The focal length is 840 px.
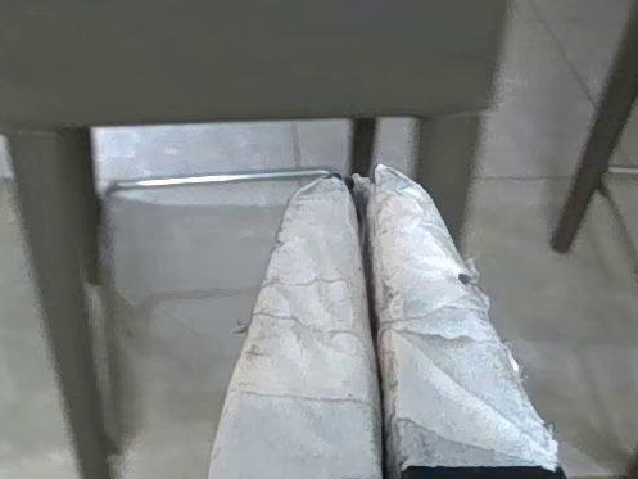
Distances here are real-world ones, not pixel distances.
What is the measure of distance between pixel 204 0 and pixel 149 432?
2.007 ft

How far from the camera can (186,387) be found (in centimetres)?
104.1

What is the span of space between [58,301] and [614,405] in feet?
2.376

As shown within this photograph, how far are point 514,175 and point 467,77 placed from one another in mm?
844

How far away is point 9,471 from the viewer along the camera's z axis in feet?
3.070

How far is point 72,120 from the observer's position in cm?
57.1

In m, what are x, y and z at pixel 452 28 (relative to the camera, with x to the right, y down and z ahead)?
(0.091, -0.145, 0.573)

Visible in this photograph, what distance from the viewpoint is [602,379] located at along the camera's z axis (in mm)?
1095

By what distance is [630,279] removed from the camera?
124.4 cm

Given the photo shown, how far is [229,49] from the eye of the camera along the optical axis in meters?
0.556

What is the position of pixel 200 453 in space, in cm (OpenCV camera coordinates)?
(-14.0, 25.4, 97.5)

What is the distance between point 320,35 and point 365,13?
0.033 meters

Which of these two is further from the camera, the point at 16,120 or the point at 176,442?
the point at 176,442

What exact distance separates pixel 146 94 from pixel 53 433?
22.26 inches

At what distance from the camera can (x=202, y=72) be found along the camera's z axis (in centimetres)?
56.4

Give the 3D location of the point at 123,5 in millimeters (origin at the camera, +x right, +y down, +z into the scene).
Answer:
(-124, -149, 524)

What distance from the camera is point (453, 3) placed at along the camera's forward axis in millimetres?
560

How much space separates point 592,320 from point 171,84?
0.808 meters

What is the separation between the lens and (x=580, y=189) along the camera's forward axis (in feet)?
3.920
